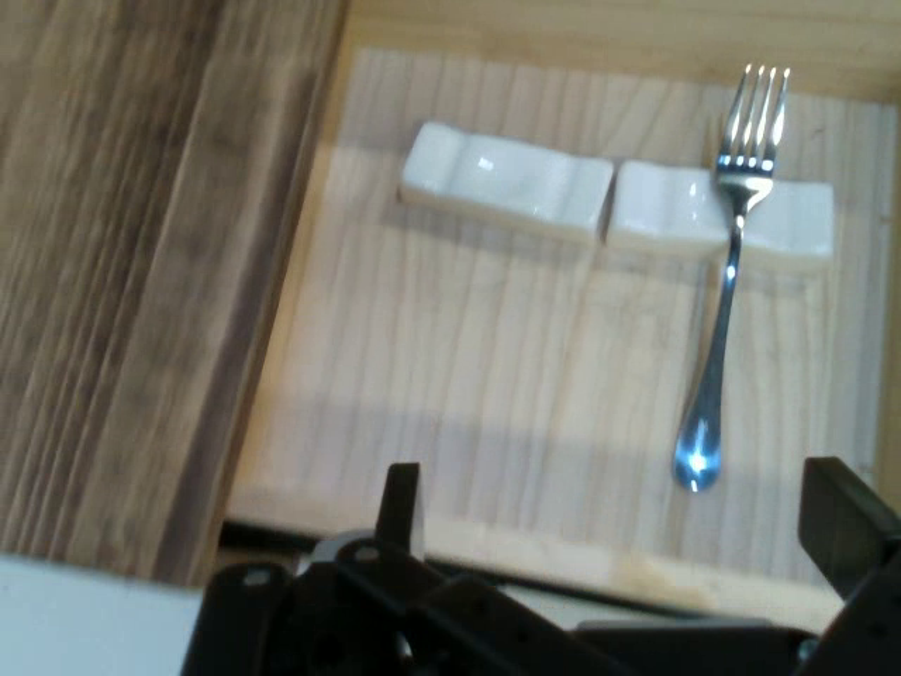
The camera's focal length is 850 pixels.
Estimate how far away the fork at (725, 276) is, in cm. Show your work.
Actual span ≈ 21.1 cm
Endpoints: (686, 488), (764, 67)
Apparent span = √((764 − 686)² + (488 − 67)²) = 428 px
Depth = focal length × actual span / apparent span = 850 × 21.1 / 428 = 41.9 cm
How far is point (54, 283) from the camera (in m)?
0.344
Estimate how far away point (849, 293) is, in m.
0.423
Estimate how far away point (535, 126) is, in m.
0.464
